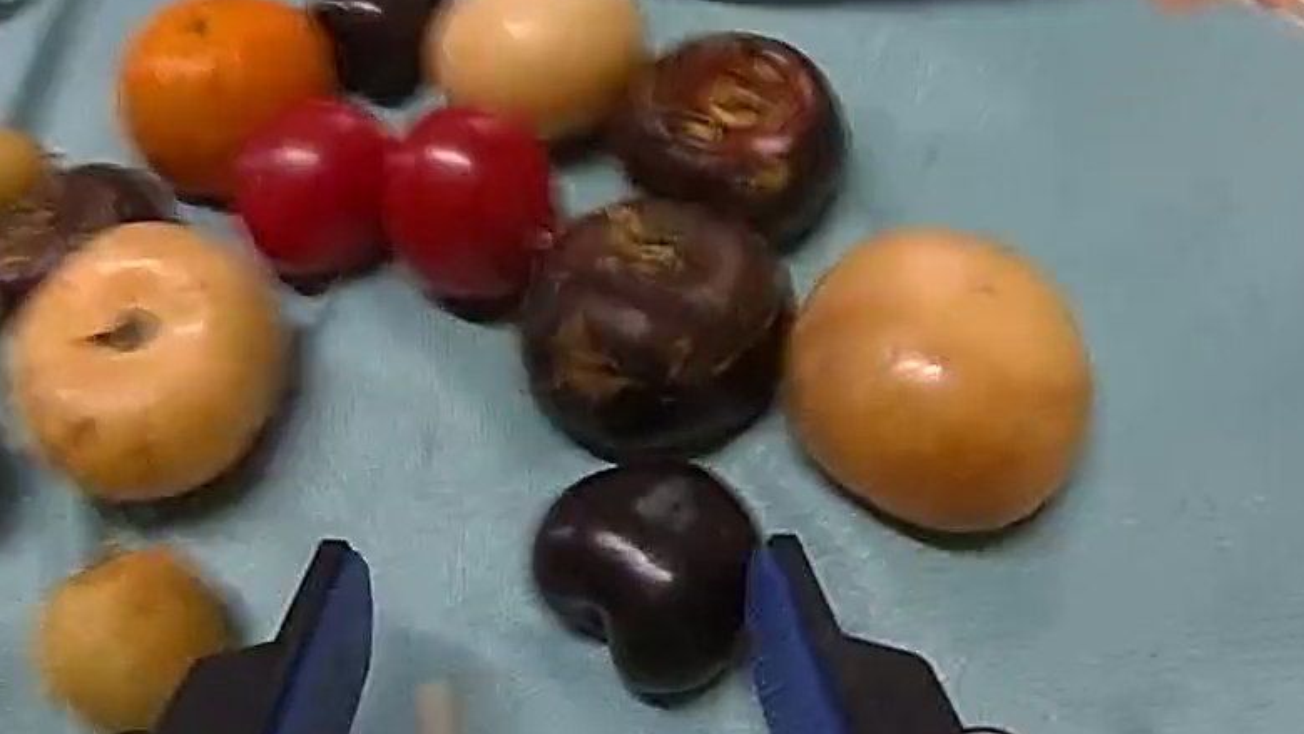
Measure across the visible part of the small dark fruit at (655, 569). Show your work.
Physical span: about 2.7 cm
Edge pixels: (591, 638), (731, 490)
Span in the image = sqrt((731 - 591)^2 + (638 - 490)^2) = 204 px
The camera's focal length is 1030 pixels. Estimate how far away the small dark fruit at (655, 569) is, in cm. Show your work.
Distance = focal length * physical span / span in the image = 1030 * 2.7 / 204 = 13.6 cm
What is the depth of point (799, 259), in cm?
17.6
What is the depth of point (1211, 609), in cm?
12.5
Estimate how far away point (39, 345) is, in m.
0.147
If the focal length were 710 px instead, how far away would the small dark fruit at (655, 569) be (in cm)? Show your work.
Distance = focal length * physical span / span in the image = 710 * 2.7 / 204 = 9.4 cm
